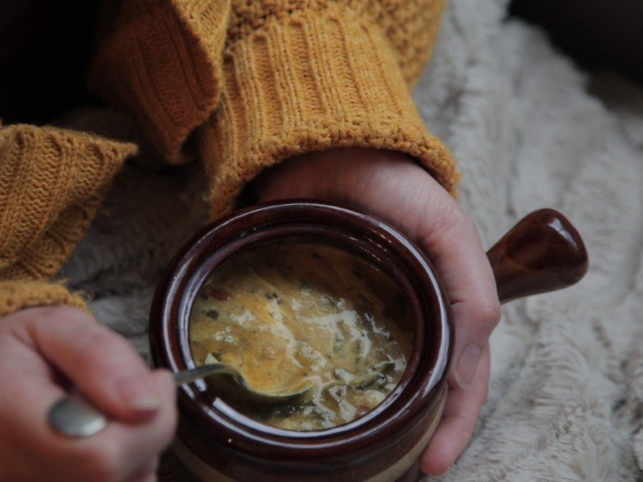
- How far apart, point to point, are the brown glazed bowl located at [381, 428] and the bowl rim located at [338, 232] in inches? Round it. Just the number.
= 4
- Need to know if pixel [37, 265] is further from the camera than the brown glazed bowl located at [381, 428]. Reply YES or NO.
= YES.
- Out of pixel [278, 365] and pixel [158, 256], which is closer in?
= pixel [278, 365]
- Tell me how far into the scene the bowl rim sits, measured from the camera. Answer in inches. Round it. Just the number.
= 20
- Kindly provide the distance between pixel [37, 265] and pixel [557, 248]. Answer in inches. Round it. Just the number.
= 9
- Report the depth value at pixel [557, 248]. Answer in inches. Round it. Just the number.
= 21
- What is the Euclidean distance between pixel [278, 365] and pixel [158, 256] in inches? Round it. Just the number.
= 5
